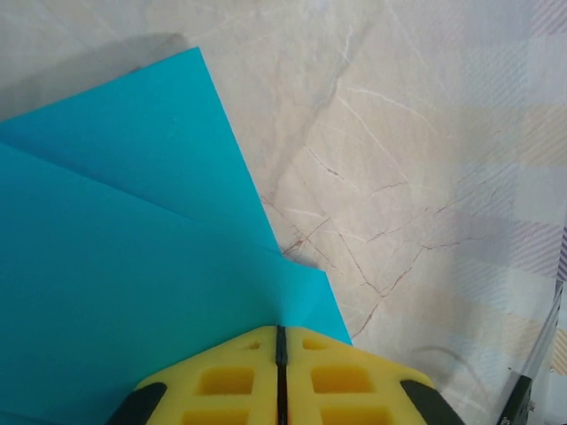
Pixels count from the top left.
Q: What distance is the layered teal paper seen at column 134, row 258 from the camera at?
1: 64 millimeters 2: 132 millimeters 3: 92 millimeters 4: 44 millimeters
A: 1
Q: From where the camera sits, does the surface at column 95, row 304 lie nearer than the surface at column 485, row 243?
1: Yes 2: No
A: 1
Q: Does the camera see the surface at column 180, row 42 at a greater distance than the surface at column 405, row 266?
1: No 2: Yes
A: 1
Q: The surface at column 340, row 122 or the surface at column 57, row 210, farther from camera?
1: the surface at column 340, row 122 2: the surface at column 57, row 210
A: 1
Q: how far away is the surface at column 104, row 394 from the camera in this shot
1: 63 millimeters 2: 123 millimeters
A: 1
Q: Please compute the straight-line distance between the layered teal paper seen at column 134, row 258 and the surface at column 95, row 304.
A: 10 millimeters
